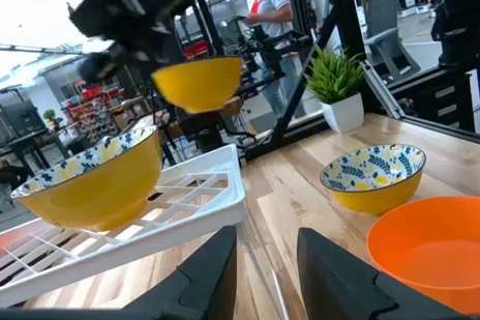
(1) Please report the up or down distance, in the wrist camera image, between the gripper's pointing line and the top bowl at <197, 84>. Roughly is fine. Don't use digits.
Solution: three centimetres up
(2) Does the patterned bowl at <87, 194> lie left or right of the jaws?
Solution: left
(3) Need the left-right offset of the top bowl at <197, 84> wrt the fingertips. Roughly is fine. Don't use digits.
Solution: seven centimetres to the left
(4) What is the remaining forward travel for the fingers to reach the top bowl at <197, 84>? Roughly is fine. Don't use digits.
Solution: thirty-four centimetres
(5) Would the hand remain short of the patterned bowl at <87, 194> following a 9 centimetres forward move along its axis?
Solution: yep
